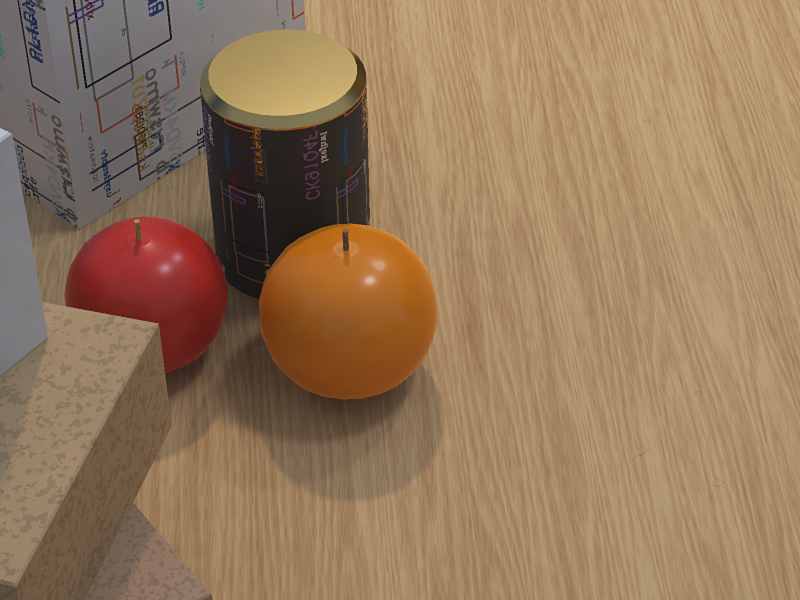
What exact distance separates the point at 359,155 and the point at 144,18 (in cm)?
13.1

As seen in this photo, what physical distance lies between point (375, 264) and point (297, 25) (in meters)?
0.23

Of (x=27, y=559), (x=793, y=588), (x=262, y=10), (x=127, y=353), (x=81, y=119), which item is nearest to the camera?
(x=27, y=559)

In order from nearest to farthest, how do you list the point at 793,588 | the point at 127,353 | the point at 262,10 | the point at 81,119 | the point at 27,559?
the point at 27,559 → the point at 127,353 → the point at 793,588 → the point at 81,119 → the point at 262,10

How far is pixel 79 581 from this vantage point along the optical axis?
0.70 metres

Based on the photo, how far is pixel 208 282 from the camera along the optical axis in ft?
2.79

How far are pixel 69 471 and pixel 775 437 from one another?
1.067ft

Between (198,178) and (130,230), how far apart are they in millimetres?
137

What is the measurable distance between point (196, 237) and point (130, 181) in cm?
11.8

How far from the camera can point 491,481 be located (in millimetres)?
829

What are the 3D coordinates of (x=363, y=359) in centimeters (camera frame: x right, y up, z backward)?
(-1.5, -2.5, -82.3)

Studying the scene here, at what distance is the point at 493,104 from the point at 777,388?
0.806ft

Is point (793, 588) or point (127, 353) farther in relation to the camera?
point (793, 588)

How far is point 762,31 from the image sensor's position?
1.08m

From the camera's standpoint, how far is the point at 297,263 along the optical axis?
0.83 m

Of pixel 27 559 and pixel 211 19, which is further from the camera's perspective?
pixel 211 19

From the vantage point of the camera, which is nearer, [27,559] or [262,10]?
[27,559]

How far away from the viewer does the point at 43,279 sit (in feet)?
3.05

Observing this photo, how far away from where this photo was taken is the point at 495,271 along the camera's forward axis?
930 millimetres

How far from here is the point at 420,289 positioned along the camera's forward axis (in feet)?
2.74

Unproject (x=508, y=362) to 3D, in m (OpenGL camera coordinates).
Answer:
(0.049, -0.028, -0.883)

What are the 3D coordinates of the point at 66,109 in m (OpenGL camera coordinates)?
(-0.156, 0.089, -0.910)

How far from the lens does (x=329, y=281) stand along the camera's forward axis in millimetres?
822
